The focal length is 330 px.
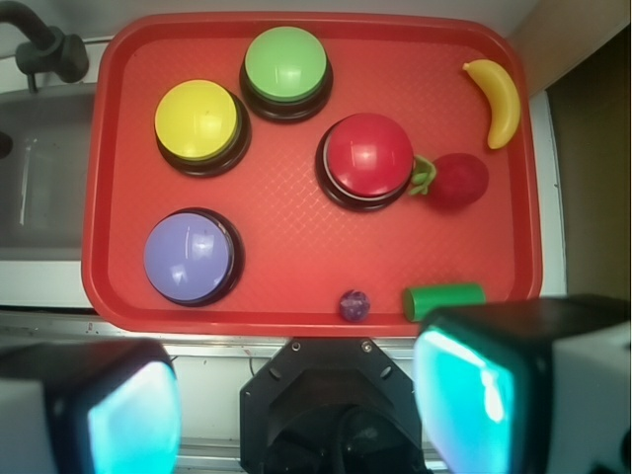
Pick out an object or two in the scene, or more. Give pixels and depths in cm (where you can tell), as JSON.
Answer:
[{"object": "yellow toy banana", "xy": [499, 98], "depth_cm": 29.0}, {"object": "green cylinder", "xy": [444, 299]}, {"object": "red plastic tray", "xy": [296, 247], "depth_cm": 29.3}, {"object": "purple ball", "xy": [355, 305], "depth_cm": 27.2}, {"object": "blue button", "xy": [189, 256], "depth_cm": 25.8}, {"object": "green button", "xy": [286, 64], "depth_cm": 27.4}]

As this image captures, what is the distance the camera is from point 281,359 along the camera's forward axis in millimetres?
276

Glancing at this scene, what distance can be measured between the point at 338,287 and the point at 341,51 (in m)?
0.23

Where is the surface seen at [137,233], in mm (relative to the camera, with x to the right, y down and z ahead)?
(-148, -7, 293)

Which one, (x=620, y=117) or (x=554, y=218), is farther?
(x=554, y=218)

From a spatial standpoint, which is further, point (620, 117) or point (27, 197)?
point (27, 197)

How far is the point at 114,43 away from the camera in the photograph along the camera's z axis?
299mm

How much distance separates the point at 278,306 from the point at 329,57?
24.1 centimetres

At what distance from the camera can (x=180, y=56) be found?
307 millimetres

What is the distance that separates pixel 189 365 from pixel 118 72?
11.26 inches

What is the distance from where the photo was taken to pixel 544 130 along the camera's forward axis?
0.32m

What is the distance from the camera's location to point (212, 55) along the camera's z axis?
1.012ft

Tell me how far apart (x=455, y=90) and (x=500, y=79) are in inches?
1.57

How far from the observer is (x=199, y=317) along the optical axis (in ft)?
0.92

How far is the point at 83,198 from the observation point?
297mm

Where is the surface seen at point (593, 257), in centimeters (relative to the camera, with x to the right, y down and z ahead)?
(27.3, 1.4, 27.9)

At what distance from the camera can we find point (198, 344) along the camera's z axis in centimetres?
28.8
